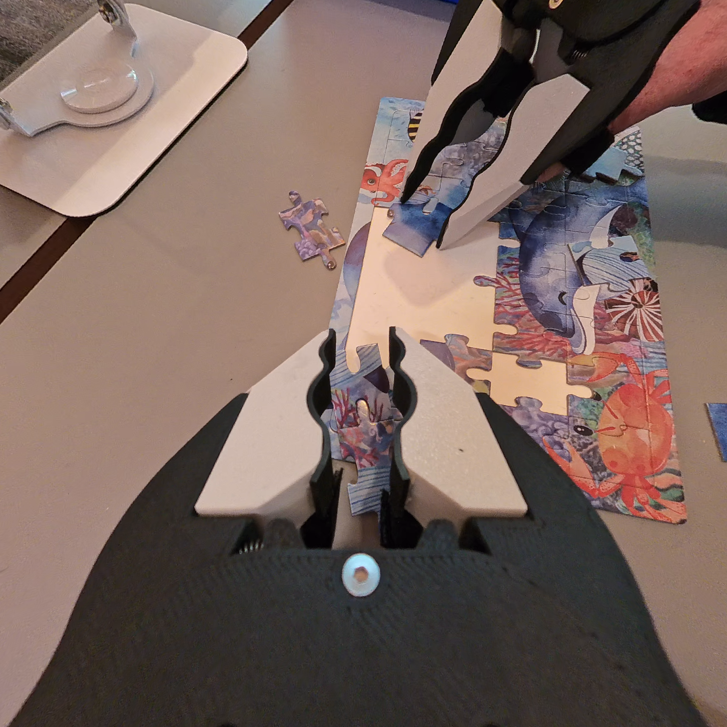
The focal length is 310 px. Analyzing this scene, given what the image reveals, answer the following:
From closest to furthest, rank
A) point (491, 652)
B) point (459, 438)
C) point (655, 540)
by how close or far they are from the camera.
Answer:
point (491, 652), point (459, 438), point (655, 540)

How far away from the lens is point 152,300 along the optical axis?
20.9cm

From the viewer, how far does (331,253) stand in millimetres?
220

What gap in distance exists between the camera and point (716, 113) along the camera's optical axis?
7.17 inches

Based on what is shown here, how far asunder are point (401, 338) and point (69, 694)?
0.113m

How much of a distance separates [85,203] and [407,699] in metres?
0.329

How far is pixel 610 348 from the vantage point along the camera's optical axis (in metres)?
0.196

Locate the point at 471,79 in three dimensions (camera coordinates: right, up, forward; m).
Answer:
(0.057, 0.151, 0.162)

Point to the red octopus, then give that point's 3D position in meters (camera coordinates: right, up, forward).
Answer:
(383, 179), at (0.016, 0.144, 0.238)

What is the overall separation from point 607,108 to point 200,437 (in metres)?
0.201

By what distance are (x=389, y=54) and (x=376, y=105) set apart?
0.066 metres

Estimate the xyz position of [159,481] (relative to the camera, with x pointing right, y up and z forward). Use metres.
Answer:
(-0.045, -0.026, 0.068)

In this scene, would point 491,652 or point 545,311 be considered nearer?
point 491,652

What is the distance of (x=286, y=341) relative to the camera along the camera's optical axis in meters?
0.200

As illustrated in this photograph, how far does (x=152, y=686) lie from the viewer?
0.039 m

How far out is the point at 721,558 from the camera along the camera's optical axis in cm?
16.1

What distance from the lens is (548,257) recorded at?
0.711 feet

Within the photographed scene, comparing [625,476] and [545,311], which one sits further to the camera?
[545,311]
